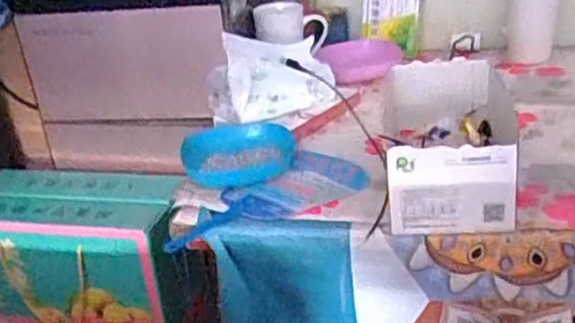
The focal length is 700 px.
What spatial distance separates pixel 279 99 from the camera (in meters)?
0.942

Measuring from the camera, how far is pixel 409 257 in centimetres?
71.2

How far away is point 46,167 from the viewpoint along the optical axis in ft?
3.671

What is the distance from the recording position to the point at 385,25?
46.68 inches

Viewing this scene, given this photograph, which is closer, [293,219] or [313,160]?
[293,219]

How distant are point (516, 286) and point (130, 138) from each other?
2.039 ft

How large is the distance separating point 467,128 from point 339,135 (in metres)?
0.237

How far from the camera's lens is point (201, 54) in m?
0.987

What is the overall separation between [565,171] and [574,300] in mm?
155

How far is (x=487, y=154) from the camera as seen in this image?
644mm

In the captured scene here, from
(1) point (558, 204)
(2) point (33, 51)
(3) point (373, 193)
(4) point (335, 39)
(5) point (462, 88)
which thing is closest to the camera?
(1) point (558, 204)

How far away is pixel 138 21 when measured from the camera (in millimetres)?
959

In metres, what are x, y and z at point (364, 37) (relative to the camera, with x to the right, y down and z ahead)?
(0.134, -0.214, 1.214)

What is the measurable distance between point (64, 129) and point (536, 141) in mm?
688

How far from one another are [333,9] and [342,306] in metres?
0.574

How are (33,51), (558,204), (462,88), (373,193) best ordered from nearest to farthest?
(558,204) < (373,193) < (462,88) < (33,51)

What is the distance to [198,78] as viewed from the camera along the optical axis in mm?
1023

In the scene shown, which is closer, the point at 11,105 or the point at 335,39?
the point at 11,105

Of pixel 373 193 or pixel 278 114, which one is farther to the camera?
pixel 278 114

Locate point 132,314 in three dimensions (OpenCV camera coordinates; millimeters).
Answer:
(-214, 212, 961)

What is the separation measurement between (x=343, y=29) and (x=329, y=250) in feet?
1.842

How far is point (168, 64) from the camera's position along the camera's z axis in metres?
1.010

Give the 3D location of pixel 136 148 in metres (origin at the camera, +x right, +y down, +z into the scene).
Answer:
(-0.234, -0.020, 1.083)
